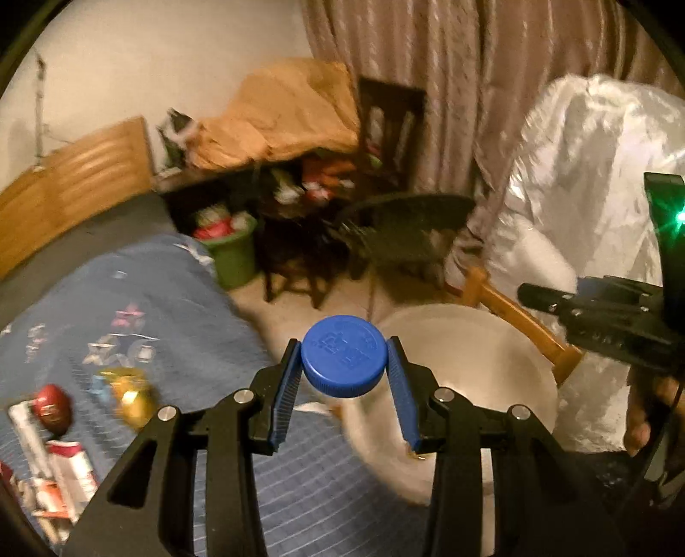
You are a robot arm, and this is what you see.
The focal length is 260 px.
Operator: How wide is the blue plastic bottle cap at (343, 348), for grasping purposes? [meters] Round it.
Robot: around 0.04 meters
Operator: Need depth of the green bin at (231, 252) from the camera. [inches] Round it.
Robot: around 44 inches
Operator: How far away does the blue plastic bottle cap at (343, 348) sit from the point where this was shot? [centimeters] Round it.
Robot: around 11 centimeters
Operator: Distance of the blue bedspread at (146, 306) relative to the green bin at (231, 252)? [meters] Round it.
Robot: around 0.79 meters
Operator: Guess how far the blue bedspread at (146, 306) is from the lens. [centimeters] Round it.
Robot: around 37 centimeters
